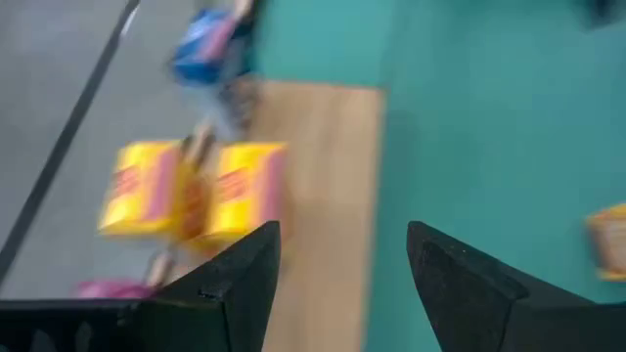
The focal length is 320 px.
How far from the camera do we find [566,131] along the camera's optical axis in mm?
412

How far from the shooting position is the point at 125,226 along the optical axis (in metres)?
0.217

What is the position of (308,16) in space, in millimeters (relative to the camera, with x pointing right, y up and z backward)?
(-12, 266, -515)

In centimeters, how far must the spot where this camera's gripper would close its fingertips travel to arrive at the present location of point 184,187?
17.9

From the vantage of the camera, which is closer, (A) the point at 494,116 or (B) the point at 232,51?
(B) the point at 232,51

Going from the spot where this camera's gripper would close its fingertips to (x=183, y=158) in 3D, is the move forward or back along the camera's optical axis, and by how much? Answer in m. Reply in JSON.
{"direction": "forward", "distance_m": 0.139}

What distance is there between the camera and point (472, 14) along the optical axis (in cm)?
49.8

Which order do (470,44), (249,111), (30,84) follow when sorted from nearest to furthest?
(249,111) → (470,44) → (30,84)

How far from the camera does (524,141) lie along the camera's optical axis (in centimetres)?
40.9

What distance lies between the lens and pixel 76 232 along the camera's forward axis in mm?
1276

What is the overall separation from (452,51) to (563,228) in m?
0.284

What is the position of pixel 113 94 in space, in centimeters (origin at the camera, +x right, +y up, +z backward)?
(-99.1, 41.7, -154.3)

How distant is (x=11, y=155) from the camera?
143.3cm

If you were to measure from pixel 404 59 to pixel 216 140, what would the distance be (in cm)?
29.8

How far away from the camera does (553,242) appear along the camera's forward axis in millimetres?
358

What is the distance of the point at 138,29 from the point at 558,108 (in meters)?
1.954

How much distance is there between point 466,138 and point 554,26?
0.834 feet

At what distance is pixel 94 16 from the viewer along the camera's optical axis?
1766mm

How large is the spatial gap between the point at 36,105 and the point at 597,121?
6.872 ft

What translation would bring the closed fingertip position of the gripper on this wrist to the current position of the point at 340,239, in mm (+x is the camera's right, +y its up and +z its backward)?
(16, -43, -218)

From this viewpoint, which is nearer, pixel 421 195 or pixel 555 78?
pixel 421 195

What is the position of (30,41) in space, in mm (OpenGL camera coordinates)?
(-1555, 751, -1716)

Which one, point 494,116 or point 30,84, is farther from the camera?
point 30,84

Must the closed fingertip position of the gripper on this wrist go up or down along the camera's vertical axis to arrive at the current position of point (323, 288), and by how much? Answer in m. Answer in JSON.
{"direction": "down", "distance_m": 0.088}

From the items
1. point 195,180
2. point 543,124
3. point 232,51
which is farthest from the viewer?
point 543,124

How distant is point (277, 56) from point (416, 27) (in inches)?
8.73

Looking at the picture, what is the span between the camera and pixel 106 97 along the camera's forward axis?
5.044ft
